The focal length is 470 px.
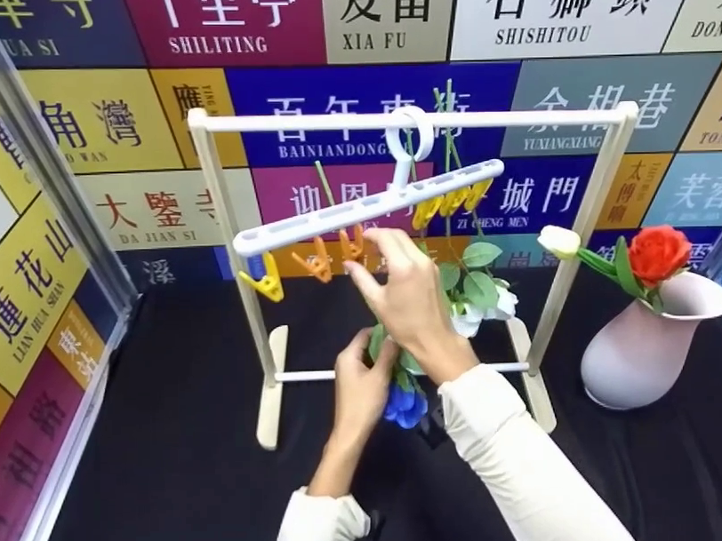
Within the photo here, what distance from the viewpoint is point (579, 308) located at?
26.82 inches

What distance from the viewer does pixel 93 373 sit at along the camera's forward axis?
86.8cm

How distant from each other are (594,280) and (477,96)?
0.321 m

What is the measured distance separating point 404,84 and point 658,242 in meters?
0.401

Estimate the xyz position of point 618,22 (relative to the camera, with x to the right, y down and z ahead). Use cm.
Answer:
(35.1, -33.7, 62.7)

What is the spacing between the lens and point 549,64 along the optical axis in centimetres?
66.9

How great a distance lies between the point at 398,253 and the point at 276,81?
375mm

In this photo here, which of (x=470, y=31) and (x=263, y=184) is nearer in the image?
(x=470, y=31)

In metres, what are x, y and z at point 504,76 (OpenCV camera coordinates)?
(0.209, -0.283, 0.677)

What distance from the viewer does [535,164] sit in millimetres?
806

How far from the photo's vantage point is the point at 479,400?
399 millimetres

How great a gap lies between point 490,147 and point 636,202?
32.6 cm

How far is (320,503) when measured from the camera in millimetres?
449

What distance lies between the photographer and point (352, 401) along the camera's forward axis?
1.596 feet

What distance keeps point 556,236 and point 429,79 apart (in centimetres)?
30.8

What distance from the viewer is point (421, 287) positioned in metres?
0.439

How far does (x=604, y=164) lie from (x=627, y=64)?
294mm

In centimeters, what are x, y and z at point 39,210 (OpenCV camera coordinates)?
(-50.0, -9.2, 75.2)

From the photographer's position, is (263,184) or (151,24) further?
(263,184)

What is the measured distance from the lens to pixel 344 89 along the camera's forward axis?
687mm
